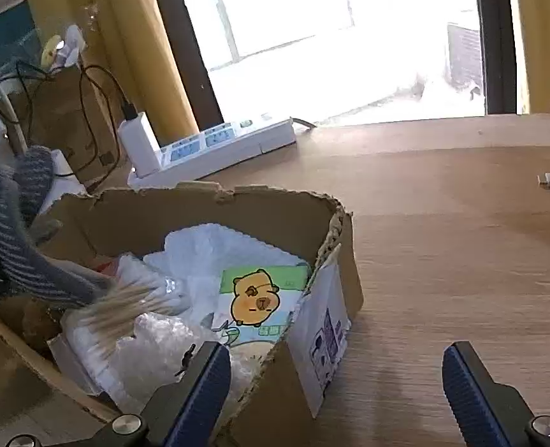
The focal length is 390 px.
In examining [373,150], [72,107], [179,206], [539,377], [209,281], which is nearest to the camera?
[539,377]

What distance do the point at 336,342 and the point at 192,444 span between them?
0.331ft

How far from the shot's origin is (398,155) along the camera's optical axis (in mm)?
332

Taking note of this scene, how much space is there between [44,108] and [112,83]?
0.14 metres

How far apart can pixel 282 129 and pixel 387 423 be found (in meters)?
0.32

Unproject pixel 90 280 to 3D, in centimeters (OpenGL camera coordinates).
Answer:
(-7.0, -2.0, -13.5)

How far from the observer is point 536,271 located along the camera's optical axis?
0.18m

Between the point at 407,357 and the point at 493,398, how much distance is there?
10.0cm

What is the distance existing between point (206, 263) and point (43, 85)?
1.298ft

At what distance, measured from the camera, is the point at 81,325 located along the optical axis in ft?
0.67

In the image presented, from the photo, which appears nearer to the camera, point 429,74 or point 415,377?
point 415,377

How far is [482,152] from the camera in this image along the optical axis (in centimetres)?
29.6

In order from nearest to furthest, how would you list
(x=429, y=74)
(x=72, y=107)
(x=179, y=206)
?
(x=179, y=206)
(x=72, y=107)
(x=429, y=74)

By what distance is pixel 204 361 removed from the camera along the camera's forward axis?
10.5 centimetres

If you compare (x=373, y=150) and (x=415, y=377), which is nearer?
(x=415, y=377)

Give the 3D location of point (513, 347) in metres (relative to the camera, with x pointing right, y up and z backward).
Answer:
(0.111, -0.059, -0.154)

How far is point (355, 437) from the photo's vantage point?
15.0cm

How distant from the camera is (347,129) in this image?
0.41 metres

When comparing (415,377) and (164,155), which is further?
(164,155)

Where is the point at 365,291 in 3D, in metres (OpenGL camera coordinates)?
(0.051, -0.039, -0.217)

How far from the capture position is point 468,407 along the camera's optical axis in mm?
84

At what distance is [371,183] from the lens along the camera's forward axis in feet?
1.01

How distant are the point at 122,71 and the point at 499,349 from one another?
0.61 m
